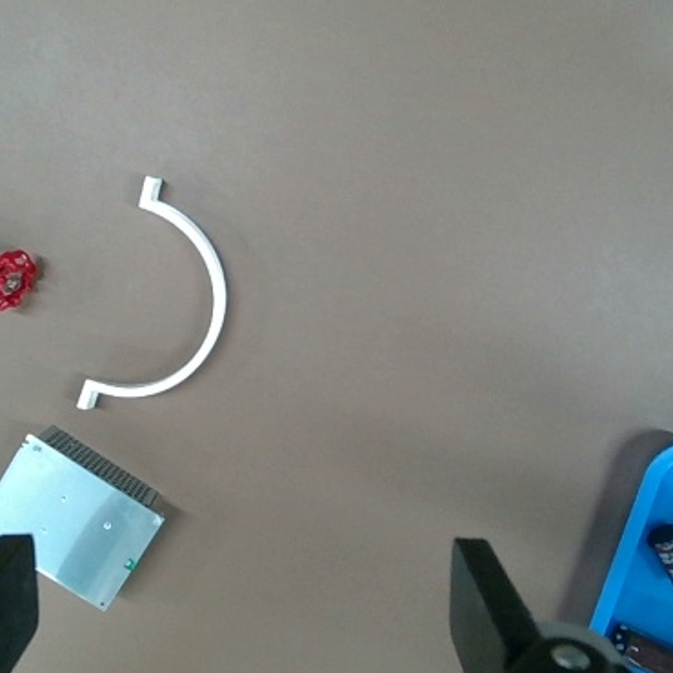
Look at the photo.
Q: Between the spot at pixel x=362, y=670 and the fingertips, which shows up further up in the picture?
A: the fingertips
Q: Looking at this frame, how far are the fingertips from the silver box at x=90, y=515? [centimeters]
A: about 44.8 centimeters
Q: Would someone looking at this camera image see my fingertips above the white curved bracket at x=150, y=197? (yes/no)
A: no
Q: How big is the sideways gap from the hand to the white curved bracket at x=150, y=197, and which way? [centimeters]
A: left 10.0 centimeters
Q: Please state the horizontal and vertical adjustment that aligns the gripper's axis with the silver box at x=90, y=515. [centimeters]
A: left 15.1 centimeters / down 14.1 centimeters
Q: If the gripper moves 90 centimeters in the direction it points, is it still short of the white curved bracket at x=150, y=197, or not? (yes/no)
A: no
